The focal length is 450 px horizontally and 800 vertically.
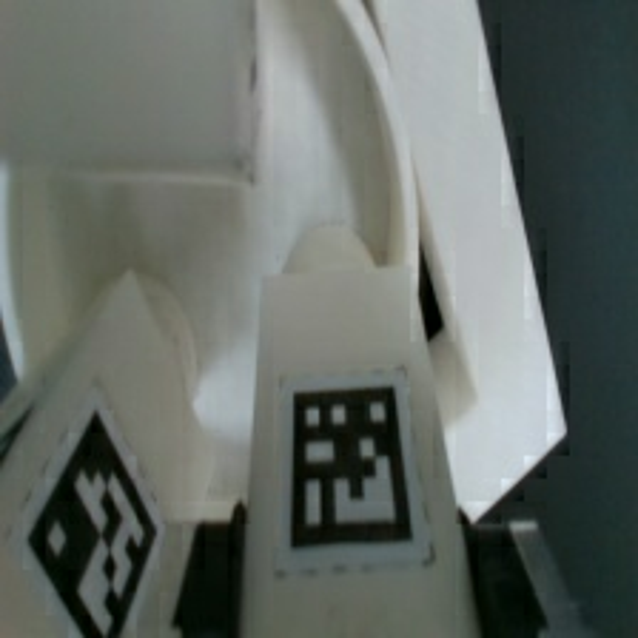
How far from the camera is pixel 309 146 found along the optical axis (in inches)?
4.93

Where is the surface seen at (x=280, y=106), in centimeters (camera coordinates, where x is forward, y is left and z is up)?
(12.2, 1.2, 3.2)

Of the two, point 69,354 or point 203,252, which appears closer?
point 69,354

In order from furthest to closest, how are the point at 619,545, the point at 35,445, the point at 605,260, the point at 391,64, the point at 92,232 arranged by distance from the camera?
1. the point at 619,545
2. the point at 605,260
3. the point at 92,232
4. the point at 391,64
5. the point at 35,445

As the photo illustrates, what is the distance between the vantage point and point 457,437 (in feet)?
0.403

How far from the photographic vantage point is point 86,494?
0.279 feet

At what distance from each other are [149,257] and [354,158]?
60 mm

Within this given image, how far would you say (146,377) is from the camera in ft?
0.343

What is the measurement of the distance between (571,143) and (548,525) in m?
0.079

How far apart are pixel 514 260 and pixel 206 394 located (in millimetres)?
89

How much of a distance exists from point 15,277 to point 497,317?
0.119m

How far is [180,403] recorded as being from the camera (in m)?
0.112

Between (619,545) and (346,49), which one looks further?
(619,545)

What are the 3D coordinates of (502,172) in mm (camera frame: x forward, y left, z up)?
(108, -43, 19)

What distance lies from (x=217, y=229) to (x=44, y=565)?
6.7 cm

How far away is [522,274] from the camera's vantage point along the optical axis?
0.114 meters

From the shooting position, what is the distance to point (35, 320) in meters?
0.114

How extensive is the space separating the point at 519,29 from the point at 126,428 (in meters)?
0.119

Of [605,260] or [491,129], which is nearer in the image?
[491,129]

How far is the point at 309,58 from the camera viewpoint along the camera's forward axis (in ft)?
0.393

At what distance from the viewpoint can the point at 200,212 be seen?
12.7 cm

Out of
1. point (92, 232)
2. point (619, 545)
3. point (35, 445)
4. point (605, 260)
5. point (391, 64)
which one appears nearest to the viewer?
point (35, 445)

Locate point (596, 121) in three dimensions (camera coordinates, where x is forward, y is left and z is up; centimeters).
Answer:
(13.6, -8.2, 3.3)
